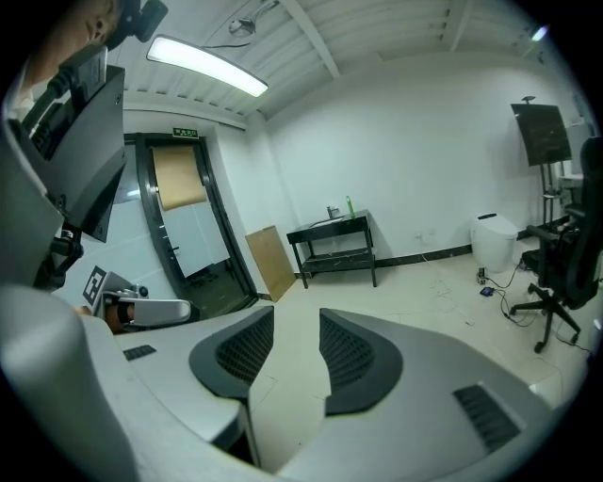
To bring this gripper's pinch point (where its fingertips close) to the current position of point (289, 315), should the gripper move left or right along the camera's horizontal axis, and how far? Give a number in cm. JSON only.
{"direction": "left", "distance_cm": 10.5}

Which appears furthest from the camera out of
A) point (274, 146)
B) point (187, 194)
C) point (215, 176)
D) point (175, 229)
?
point (274, 146)

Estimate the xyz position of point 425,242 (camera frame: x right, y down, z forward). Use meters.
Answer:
(1.561, 0.041, 1.428)

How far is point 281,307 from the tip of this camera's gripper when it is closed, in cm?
179.2

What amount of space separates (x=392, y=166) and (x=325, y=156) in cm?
84.2

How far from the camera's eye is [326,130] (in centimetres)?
157.7

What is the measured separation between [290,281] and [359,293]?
1.08 m

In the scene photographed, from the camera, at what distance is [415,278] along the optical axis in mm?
1305

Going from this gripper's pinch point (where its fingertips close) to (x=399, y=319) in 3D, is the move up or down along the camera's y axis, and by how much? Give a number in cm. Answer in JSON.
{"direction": "down", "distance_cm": 61.7}

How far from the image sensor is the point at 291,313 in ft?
4.97

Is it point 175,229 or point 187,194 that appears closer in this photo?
point 175,229

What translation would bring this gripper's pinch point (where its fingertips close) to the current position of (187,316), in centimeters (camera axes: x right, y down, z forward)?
(-12.3, 3.8, 2.2)

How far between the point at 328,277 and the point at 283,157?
1922 millimetres

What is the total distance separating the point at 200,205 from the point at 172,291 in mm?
1051

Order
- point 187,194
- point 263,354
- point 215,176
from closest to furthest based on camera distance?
1. point 263,354
2. point 187,194
3. point 215,176

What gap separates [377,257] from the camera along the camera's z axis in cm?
178.9

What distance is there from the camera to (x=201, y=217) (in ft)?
5.05

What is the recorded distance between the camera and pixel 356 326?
7.3 centimetres

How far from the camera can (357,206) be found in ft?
5.66

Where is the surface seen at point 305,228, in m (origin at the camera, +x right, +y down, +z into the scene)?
(0.075, -0.134, 1.735)

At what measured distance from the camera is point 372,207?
1.64 meters

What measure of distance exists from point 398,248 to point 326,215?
1058 millimetres

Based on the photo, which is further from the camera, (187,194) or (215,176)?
(215,176)

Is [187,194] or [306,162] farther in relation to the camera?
[306,162]

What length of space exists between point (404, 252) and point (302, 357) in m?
1.67

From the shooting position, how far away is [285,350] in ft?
3.41

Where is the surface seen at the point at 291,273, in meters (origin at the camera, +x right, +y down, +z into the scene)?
(-0.129, 0.555, 2.251)
